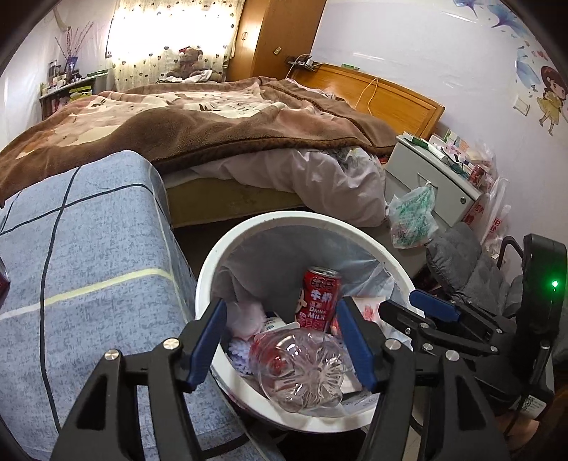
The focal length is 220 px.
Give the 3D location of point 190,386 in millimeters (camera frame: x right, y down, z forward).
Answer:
(-32, 50, 60)

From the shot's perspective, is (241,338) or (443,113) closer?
(241,338)

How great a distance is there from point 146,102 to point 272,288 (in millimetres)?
1188

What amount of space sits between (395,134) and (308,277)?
1.006 meters

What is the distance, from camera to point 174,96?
0.949 metres

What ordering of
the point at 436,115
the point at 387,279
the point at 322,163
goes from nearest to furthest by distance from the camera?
the point at 387,279
the point at 322,163
the point at 436,115

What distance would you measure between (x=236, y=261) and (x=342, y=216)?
64.2 centimetres

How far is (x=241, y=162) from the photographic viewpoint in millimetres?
522

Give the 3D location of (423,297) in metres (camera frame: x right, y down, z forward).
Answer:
(0.141, 0.052, 0.179)

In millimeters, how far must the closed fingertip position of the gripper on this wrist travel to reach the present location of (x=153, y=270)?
122

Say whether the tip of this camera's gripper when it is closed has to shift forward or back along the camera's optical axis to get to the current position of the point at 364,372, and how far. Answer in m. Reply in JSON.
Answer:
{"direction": "back", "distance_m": 0.061}

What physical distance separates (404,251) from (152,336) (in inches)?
36.24

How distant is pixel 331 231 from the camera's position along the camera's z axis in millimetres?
280

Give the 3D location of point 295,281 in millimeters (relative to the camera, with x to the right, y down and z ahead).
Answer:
(22, 53, 311)

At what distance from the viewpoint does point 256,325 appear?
0.844ft

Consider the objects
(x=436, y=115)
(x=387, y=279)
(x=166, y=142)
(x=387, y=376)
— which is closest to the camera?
(x=387, y=376)

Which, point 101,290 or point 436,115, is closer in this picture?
point 101,290

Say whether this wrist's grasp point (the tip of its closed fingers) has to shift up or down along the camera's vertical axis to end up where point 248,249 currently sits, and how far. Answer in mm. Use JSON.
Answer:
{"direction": "up", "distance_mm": 29}

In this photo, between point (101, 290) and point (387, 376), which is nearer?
point (387, 376)

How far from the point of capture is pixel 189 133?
1.495 ft

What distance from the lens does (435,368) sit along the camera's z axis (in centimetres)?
6.0

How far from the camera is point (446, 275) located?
37.9 cm

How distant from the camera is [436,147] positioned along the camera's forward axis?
2.369 feet

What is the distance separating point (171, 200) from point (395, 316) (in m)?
0.550

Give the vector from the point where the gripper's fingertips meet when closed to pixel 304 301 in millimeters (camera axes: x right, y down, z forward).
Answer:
(31, 39, 143)

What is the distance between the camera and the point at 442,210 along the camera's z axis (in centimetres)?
62.6

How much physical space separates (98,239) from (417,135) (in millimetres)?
1306
